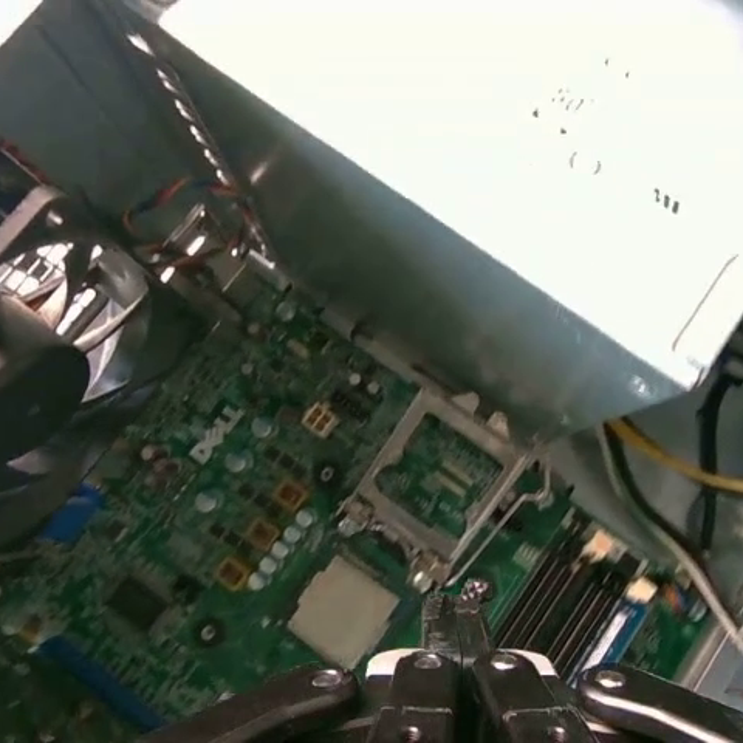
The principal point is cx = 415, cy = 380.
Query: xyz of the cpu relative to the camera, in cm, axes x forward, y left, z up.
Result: (23.2, 2.8, -8.6)
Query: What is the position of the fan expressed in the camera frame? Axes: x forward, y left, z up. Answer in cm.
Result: (14.0, 9.5, -0.1)
